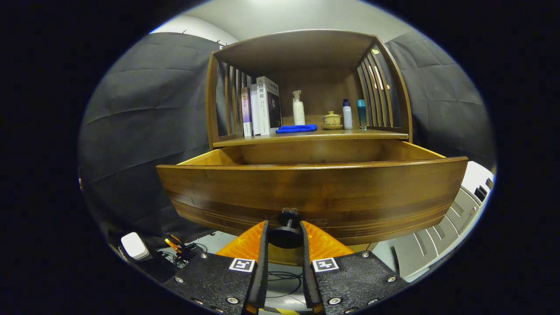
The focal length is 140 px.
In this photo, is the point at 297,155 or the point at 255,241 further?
the point at 297,155

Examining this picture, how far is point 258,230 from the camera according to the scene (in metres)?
0.12

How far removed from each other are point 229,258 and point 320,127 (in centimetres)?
65.8

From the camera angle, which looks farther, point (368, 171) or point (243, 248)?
point (368, 171)

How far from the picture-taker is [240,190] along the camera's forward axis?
157 millimetres

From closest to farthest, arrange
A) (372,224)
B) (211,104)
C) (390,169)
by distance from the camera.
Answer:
1. (390,169)
2. (372,224)
3. (211,104)

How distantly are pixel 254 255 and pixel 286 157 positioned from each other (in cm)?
36.0

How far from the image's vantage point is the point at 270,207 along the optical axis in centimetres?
15.6

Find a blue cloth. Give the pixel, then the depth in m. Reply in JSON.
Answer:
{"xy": [298, 128], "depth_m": 0.514}

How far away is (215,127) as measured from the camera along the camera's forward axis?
386 millimetres

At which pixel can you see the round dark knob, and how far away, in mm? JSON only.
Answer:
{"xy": [285, 234], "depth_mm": 117}

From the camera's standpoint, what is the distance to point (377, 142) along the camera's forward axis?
0.35 meters

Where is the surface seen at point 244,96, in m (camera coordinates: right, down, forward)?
(-0.164, -0.316, 0.513)

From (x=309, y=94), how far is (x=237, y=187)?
2.032ft

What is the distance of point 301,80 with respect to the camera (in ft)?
1.89

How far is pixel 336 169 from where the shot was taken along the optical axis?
127 mm

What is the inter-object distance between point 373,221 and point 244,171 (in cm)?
17.0

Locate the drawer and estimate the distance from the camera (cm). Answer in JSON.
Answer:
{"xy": [313, 197], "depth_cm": 14.2}

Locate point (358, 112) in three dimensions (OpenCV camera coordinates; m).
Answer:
(0.308, -0.241, 0.499)

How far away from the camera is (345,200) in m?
0.14
